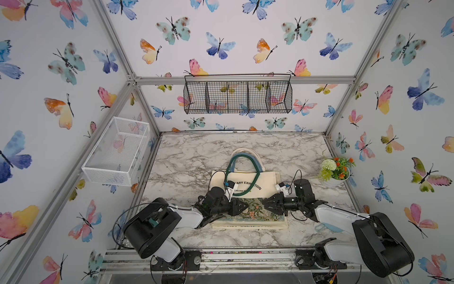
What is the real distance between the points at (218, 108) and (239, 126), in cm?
21.3
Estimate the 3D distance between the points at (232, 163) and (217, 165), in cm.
9.6
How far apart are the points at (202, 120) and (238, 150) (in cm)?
33.3
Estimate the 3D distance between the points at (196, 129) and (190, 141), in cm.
12.0
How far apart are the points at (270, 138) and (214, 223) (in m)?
0.659
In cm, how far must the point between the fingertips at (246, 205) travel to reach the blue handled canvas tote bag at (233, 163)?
27.0
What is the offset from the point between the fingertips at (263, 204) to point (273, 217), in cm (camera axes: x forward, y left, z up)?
-1.2, -4.6, -5.5
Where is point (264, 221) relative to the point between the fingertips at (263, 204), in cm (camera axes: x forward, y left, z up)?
1.9, -0.9, -8.5
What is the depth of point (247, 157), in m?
1.070
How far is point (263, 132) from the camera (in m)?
1.276
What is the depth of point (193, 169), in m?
1.049
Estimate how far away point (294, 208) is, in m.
0.750
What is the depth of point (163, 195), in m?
0.963
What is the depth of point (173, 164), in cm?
107.7
